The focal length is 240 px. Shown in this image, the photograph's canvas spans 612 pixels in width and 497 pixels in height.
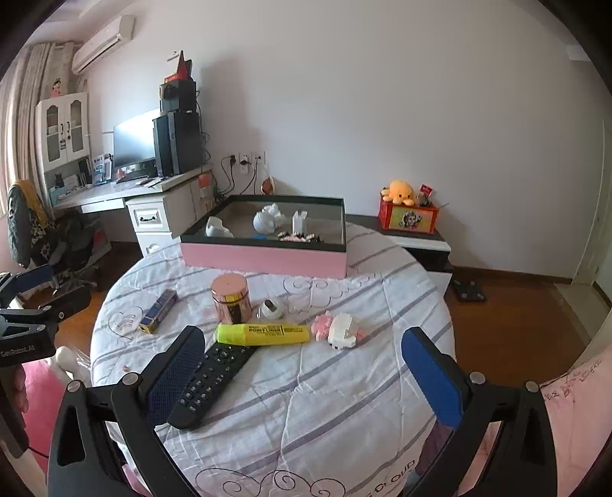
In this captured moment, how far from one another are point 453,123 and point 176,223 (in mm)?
1737

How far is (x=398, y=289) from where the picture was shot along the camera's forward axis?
0.331 meters

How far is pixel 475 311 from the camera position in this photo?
47.92 inches

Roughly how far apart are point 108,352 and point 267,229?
361 mm

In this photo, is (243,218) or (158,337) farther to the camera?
(243,218)

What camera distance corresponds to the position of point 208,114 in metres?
1.220

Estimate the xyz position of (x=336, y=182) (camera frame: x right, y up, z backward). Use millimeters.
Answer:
(215, 488, -1376)

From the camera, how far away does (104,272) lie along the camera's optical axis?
1552mm

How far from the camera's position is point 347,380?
210 mm

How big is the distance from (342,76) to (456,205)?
1099 mm

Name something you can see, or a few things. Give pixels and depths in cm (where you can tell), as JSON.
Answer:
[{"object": "low cabinet", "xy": [417, 241], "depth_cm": 116.0}, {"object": "yellow highlighter", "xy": [264, 333], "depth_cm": 24.5}, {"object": "light bulb", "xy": [271, 308]}, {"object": "pink tray box", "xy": [264, 260], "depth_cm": 36.3}, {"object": "pink-white block toy", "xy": [342, 330], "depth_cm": 24.1}, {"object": "black remote", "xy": [212, 382], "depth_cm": 19.5}]

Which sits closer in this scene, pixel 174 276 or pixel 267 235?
pixel 174 276

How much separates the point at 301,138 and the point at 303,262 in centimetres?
116.6

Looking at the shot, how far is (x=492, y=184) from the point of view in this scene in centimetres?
117.5

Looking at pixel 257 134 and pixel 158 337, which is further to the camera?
pixel 257 134

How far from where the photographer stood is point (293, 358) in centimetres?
23.8

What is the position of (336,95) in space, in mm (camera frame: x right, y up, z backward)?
(203, 960, -1099)

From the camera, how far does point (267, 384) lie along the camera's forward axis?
20.9 cm
